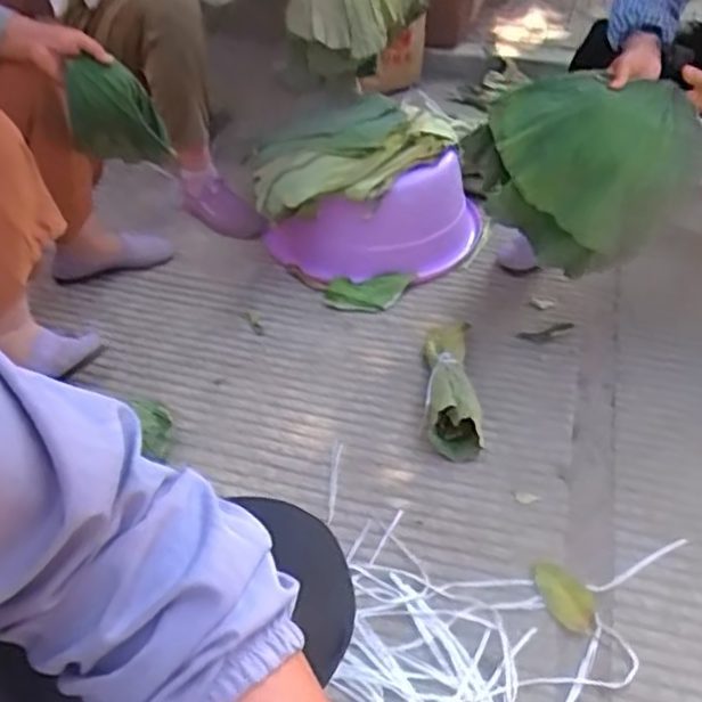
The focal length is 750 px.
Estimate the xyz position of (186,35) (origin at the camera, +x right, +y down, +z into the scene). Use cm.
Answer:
(-29.6, -56.7, 134.2)

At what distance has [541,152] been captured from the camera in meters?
1.015

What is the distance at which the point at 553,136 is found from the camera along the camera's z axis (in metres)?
1.000

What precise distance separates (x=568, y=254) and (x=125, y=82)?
724mm

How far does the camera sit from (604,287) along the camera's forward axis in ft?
4.712

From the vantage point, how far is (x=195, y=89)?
1.382 meters

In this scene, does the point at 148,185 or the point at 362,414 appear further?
the point at 148,185

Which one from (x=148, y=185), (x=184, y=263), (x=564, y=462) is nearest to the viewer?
(x=564, y=462)

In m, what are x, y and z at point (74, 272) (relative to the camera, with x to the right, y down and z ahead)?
(-0.522, -0.147, 1.407)

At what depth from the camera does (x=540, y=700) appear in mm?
856

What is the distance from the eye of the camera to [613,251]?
40.86 inches

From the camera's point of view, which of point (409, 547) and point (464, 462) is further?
point (464, 462)

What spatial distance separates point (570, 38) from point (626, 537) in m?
1.419

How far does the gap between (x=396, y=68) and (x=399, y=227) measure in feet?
2.086

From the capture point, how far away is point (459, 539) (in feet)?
3.348

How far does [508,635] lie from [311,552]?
1.738 feet

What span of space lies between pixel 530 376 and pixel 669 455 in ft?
0.802

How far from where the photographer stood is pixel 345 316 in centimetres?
135.1

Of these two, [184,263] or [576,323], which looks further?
[184,263]

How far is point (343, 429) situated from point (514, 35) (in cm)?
137.2

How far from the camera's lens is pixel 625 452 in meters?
1.138

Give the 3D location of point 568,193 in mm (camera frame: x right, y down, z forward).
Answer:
(298, -216, 1022)

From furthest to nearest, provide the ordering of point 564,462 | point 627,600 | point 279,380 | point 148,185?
point 148,185, point 279,380, point 564,462, point 627,600
